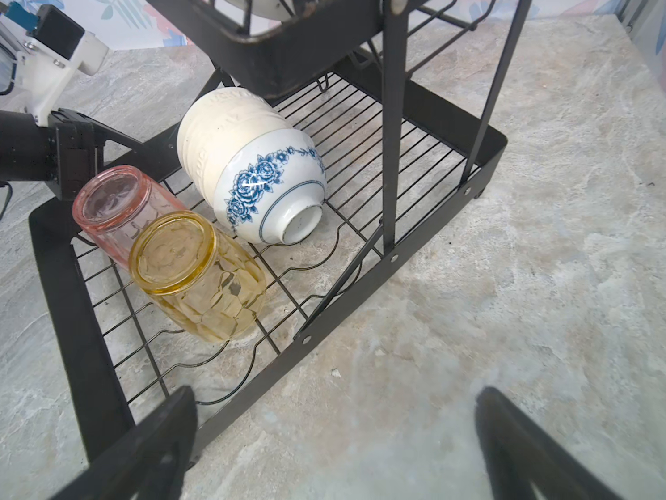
left shift needed to align gripper with the dish rack near (x=411, y=154)? True or false?
False

Project the fingertip-to-pink tumbler near (x=122, y=201) vector onto the approach axis: how long is it, in inches? Round it. Write numbers in words.
Six inches

How far ahead along the tool axis is the white bowl near (x=271, y=185) from the TCP, in inches? Round it. Write numbers in words.
Seven inches

how much left or right till im lined up with the pink tumbler near (x=122, y=201)
(Unit: inches) Round it. Write numbers in words.
Left seven inches

Which way should I jog the tool to line it up with the white bowl near (x=271, y=185), left or right?
Left

For this image, determine the depth of the dish rack near (x=411, y=154). (Unit: inches) Round it. Write numbers in words.
Fifteen inches

